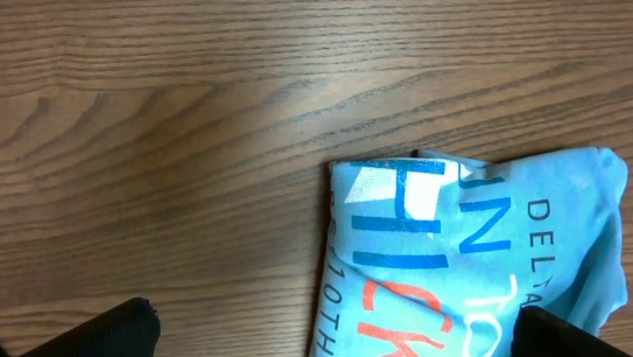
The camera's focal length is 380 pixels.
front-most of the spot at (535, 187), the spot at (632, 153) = the spot at (535, 187)
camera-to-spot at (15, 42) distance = 8.4 inches
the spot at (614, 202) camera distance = 8.9 inches
